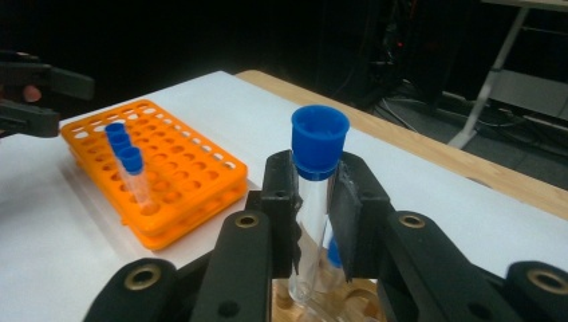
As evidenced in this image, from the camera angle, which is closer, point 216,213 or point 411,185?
point 216,213

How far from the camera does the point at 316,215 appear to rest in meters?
0.090

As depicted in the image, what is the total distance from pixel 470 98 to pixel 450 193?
6.181 feet

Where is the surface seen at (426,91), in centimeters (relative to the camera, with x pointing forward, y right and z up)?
(170.2, 84.8, 40.9)

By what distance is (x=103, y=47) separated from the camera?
39.47 inches

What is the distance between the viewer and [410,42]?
6.336ft

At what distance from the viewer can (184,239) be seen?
299 mm

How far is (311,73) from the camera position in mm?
1610

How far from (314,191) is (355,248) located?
20 millimetres

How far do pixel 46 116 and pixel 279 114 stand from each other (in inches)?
13.22

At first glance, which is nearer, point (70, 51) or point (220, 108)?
point (220, 108)

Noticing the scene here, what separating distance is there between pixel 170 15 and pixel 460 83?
1747 mm

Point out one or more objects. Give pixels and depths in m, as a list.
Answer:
- blue-capped test tube (316,195): 0.087 m

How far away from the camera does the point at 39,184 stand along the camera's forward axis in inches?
14.14

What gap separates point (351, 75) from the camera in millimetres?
1561

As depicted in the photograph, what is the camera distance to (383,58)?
181.4cm

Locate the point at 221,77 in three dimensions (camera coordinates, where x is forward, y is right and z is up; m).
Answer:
(0.637, -0.134, 0.185)

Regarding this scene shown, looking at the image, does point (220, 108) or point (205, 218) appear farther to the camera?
point (220, 108)
